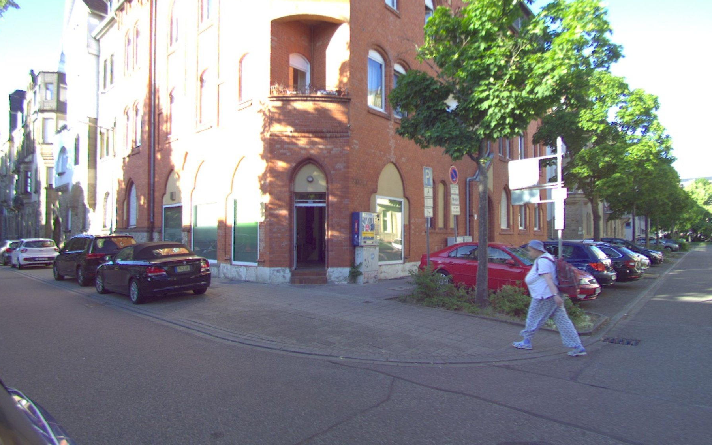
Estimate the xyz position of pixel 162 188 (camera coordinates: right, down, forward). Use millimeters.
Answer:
(-8483, -1430, 17242)

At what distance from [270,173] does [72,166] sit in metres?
20.6

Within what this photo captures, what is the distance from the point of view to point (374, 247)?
40.9 feet

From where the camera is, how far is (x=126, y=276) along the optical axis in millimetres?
9436

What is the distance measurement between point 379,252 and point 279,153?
4.36m

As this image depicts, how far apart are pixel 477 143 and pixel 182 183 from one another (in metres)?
12.1

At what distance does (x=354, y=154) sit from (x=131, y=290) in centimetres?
713

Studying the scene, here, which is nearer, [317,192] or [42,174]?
[317,192]

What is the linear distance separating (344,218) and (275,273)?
2.66 m

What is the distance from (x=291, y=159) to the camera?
478 inches

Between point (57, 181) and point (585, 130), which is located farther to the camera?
point (57, 181)

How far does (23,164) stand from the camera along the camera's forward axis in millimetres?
40705

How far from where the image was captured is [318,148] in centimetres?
1221

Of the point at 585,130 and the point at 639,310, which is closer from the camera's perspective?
the point at 639,310

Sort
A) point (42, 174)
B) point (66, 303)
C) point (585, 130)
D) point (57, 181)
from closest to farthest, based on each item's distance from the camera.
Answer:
point (66, 303), point (585, 130), point (57, 181), point (42, 174)

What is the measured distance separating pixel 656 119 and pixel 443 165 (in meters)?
9.24

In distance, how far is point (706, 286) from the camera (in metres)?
13.2

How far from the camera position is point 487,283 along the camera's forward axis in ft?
28.5

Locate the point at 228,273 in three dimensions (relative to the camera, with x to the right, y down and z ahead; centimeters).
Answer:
(-437, 168, 1350)

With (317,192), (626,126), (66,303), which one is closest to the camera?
(66,303)

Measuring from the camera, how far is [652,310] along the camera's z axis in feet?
30.3

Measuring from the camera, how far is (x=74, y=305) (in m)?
9.58

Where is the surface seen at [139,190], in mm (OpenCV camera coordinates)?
(-10028, -1463, 18295)
